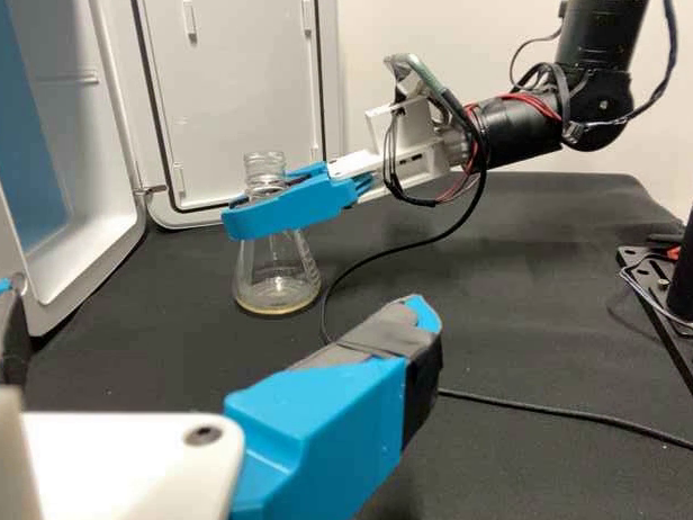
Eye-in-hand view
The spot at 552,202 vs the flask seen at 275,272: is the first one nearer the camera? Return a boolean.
false

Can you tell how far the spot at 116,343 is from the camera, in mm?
approximately 404 mm

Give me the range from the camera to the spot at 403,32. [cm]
approximately 73.9 cm

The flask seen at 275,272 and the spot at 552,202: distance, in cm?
approximately 44.0 cm

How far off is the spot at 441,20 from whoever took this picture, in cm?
approximately 72.6 cm

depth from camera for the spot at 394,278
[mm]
approximately 491 mm

